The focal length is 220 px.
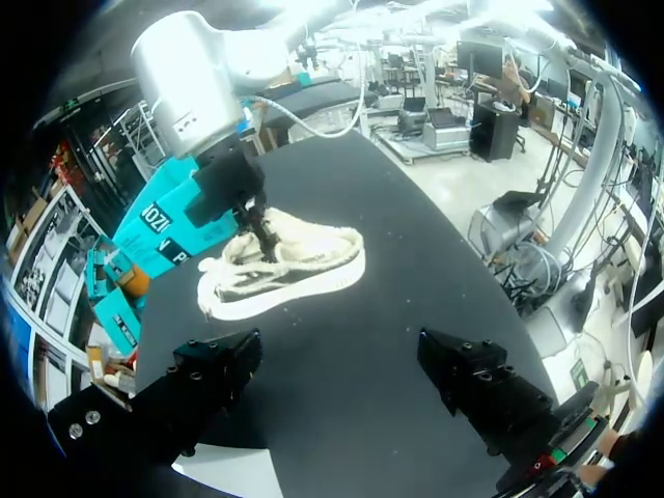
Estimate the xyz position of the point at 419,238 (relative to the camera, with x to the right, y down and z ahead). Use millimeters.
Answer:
(128, -28, 328)

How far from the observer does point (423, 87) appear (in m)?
1.50

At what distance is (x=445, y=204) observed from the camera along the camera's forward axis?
135.5 cm

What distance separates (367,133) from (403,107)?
3.459 ft

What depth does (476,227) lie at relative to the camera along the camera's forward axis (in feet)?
3.07

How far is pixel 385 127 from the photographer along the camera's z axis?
7.101 feet

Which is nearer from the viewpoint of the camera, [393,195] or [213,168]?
[213,168]

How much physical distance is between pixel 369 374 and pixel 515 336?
0.20 meters

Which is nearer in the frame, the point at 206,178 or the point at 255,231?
the point at 206,178

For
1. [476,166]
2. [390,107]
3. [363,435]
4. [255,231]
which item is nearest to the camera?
[363,435]

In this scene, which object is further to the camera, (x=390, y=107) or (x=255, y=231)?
(x=390, y=107)

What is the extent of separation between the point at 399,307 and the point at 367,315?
4.3 cm

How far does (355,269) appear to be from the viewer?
29.0cm

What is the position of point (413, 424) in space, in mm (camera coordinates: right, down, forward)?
(82, 184, 176)

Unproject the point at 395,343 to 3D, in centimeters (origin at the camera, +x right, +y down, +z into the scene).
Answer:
(6.8, 10.5, 24.0)

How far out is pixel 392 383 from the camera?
0.695ft

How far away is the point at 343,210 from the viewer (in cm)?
39.9

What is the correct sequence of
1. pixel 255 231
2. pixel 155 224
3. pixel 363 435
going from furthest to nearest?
pixel 155 224 > pixel 255 231 > pixel 363 435

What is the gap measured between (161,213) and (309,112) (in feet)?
3.61

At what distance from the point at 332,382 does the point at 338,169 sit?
1.460 ft

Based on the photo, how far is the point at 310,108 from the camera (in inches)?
42.01

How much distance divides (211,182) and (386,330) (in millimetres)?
266

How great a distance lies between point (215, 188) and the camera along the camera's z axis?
0.21 m
